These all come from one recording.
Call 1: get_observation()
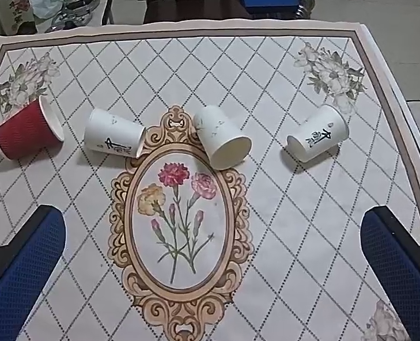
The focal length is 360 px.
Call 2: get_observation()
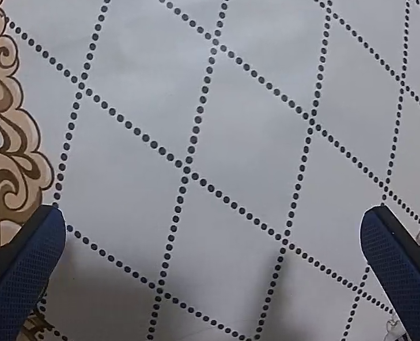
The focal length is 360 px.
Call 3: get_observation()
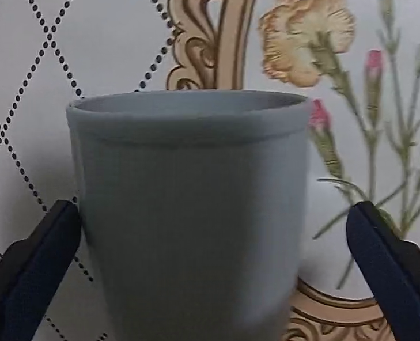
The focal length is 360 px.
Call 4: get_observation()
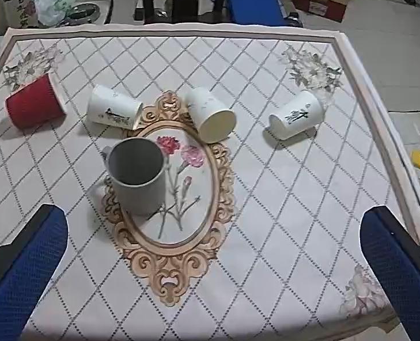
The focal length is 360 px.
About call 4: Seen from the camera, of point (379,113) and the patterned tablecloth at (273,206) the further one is point (379,113).
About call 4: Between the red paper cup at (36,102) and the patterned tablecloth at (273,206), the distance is 457 mm.
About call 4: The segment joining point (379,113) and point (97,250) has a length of 626 mm.
